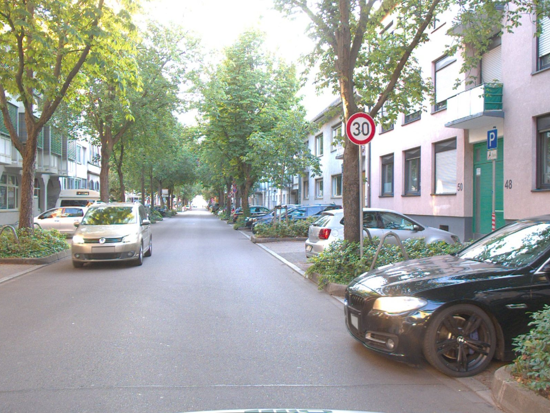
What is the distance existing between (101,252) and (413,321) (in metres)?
10.6

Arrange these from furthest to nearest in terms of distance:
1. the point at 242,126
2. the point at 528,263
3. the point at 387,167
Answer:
1. the point at 242,126
2. the point at 387,167
3. the point at 528,263

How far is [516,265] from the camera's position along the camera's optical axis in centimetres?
545

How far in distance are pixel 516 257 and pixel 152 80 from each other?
76.6 ft

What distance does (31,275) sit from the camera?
12720 millimetres

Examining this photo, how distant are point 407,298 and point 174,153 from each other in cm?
4395

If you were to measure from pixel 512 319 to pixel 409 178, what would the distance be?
20282 mm

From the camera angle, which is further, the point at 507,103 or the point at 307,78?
the point at 507,103

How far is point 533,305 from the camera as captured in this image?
5.24m

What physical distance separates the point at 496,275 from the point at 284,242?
17.7 meters

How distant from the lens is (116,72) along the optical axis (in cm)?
1504

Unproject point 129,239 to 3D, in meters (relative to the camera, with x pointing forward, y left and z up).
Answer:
(14.34, 3.79, -0.80)

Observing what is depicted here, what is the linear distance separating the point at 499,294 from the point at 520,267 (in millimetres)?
481

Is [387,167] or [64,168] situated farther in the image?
[64,168]

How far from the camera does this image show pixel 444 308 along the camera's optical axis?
5116mm

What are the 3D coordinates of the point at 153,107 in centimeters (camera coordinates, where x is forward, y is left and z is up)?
(3329, 735, 572)

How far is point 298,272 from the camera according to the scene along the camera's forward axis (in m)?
13.3

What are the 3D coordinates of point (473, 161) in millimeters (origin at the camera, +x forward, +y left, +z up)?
(19212, -6810, 1459)

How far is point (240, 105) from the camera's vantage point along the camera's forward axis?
3546 cm

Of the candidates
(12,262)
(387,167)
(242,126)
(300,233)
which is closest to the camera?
(12,262)

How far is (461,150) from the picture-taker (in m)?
19.5

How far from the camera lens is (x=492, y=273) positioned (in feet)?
17.5

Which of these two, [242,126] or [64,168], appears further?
[64,168]
